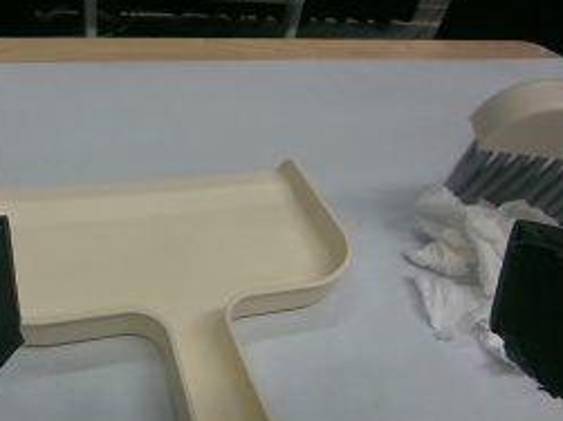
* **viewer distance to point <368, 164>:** 13 in.
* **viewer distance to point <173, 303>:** 8 in.
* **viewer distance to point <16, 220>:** 9 in.
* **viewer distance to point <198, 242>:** 9 in.
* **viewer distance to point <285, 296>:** 8 in.
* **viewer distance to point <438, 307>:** 10 in.
